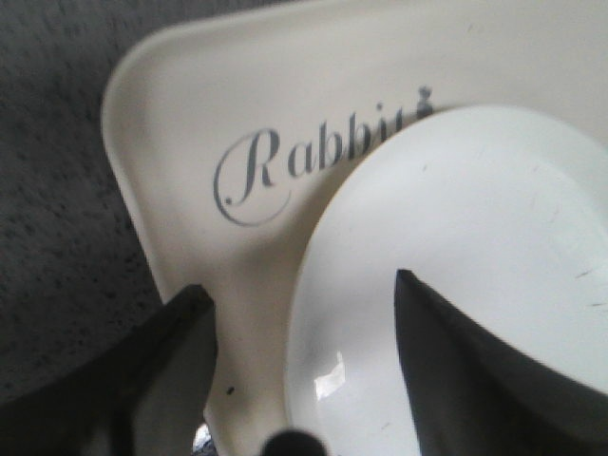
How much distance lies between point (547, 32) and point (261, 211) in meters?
0.167

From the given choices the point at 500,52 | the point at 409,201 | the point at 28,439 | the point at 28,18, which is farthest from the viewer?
the point at 500,52

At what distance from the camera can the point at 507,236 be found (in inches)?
8.00

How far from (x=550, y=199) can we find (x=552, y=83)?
0.059 meters

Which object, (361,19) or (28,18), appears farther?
(361,19)

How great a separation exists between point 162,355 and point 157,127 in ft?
0.318

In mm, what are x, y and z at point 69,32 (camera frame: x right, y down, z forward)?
(-79, -59, 159)

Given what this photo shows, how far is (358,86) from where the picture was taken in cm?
18.7

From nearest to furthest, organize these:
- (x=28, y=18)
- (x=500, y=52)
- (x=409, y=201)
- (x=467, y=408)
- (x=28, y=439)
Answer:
(x=28, y=439) → (x=467, y=408) → (x=28, y=18) → (x=409, y=201) → (x=500, y=52)

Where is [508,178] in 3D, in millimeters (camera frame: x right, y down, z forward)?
(87, -12, 201)

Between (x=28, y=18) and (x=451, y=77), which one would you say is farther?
(x=451, y=77)

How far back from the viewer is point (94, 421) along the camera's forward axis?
0.065 meters

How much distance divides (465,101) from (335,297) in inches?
4.06

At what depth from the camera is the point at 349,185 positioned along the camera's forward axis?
164 mm

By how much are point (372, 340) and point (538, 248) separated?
0.291 feet

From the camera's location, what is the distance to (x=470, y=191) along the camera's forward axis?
198mm

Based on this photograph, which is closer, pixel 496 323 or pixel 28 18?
pixel 28 18

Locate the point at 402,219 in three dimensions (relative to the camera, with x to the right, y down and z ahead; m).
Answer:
(0.039, 0.005, 0.187)

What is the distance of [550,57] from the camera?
0.224m

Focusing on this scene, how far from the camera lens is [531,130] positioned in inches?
7.49

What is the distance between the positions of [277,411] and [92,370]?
101 millimetres

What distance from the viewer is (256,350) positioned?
165mm

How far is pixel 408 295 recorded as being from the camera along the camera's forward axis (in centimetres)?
11.8
